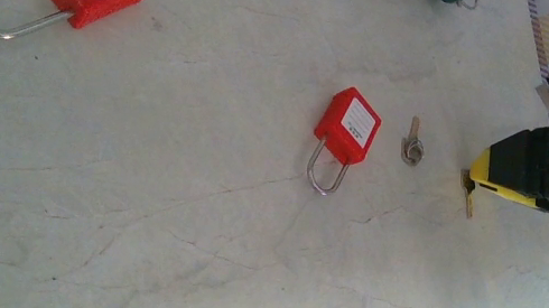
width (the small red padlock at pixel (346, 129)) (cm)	4.1
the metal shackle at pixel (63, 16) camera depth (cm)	21.1
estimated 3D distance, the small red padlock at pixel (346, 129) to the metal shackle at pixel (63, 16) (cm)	18.4
